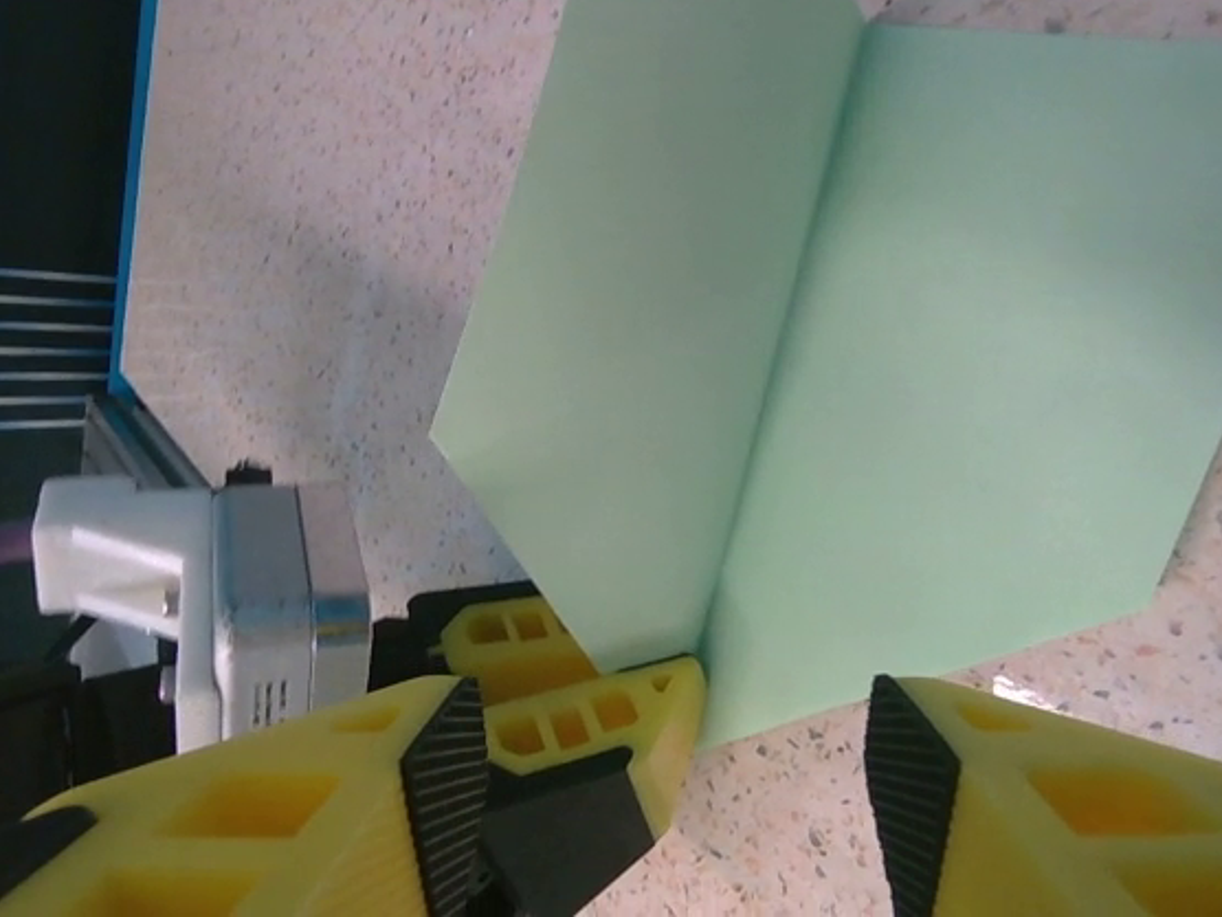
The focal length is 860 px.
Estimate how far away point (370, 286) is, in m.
0.35
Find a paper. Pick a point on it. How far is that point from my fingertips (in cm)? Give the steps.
Where the fingertips would meet: at (675, 718), depth ≈ 9.3 cm
Paper: at (946, 278), depth ≈ 18.2 cm
Ahead = object depth − fingertip depth = 18.2 − 9.3 = 8.9 cm
Right of the fingertips ≈ 5.9 cm
Down from the fingertips ≈ -6.0 cm
Distance = √(ahead² + right² + down²) = √(8.9² + 5.9² + (-6.0)²) = 12.2 cm
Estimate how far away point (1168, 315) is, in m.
0.15
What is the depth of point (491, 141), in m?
0.29
